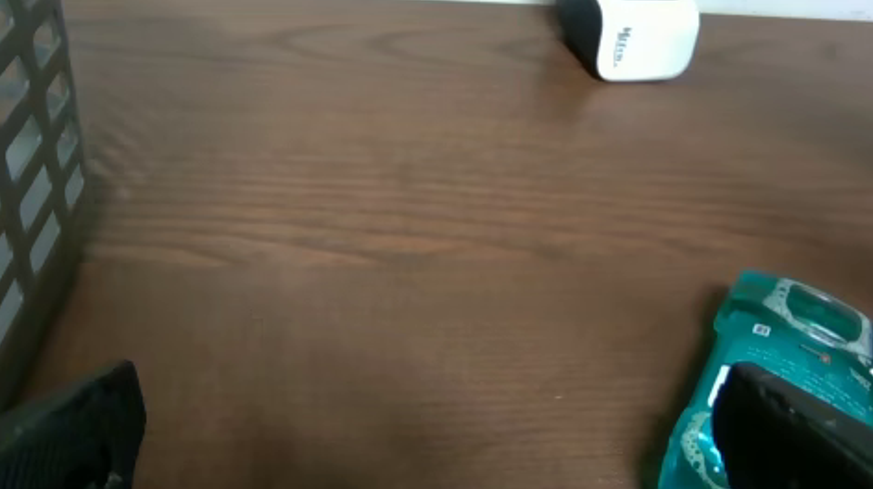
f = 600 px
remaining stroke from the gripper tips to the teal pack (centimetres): 12.8
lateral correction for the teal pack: right
